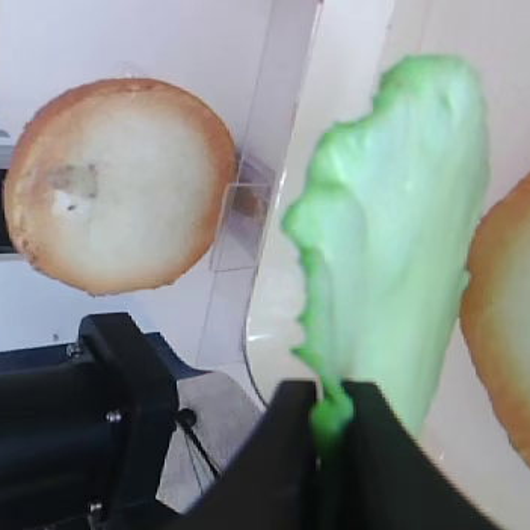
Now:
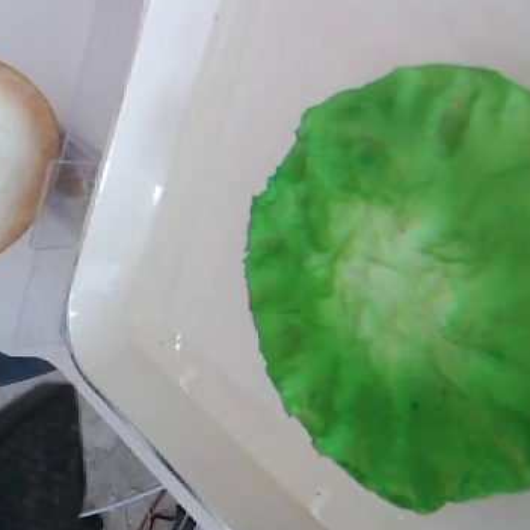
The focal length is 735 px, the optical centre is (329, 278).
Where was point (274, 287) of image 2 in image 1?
moved
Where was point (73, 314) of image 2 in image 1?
[252, 338]
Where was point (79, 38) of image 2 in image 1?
[252, 57]
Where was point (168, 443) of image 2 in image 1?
hidden
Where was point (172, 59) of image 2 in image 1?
[344, 73]
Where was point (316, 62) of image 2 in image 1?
[500, 66]
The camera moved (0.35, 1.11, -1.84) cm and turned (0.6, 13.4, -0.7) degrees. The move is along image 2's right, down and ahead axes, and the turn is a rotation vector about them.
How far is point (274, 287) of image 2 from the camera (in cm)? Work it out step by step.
Same point in image 1: it moved, so can't triangulate
Depth by eye ~ 19.6 cm
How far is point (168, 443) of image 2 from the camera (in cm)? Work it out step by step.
Same point in image 1: hidden, so can't triangulate
Depth by eye ~ 27.9 cm
